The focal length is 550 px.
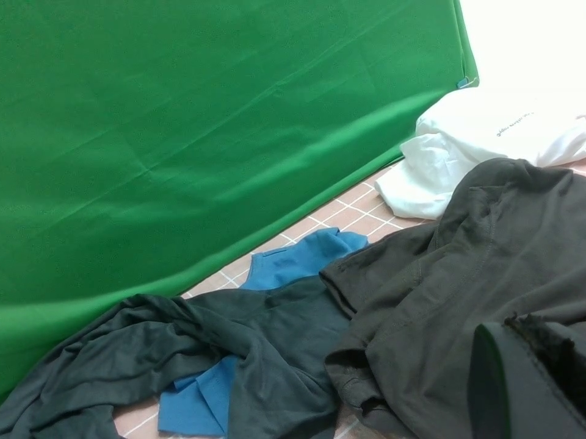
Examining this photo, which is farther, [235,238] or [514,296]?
[235,238]

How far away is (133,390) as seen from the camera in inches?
21.72

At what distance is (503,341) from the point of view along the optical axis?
103mm

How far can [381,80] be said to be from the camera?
2.577 feet

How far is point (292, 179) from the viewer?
2.426 ft

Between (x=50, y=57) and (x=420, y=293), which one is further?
(x=50, y=57)

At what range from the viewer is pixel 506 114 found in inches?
27.46

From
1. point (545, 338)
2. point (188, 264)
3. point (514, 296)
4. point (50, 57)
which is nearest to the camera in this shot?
point (545, 338)

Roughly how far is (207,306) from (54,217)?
189 mm

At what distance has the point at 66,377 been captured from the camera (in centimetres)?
57.4

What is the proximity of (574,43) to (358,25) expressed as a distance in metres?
0.514

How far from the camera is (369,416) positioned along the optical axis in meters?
0.425

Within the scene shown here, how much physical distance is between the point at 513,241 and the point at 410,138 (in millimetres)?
263

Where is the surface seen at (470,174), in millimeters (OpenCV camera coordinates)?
(204, -52, 629)

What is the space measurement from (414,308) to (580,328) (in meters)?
0.133

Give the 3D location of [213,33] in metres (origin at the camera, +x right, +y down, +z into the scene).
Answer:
(-0.090, -0.212, 0.635)

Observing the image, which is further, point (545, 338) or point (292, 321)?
point (292, 321)

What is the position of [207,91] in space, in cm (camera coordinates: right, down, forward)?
(-10.0, -15.0, 64.9)

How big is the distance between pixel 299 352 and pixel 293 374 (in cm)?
2.5

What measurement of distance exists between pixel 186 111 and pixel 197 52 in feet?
0.221

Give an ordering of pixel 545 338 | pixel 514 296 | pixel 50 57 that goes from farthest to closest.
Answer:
pixel 50 57 > pixel 514 296 > pixel 545 338

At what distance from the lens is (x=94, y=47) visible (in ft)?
1.888

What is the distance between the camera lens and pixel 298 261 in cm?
63.1
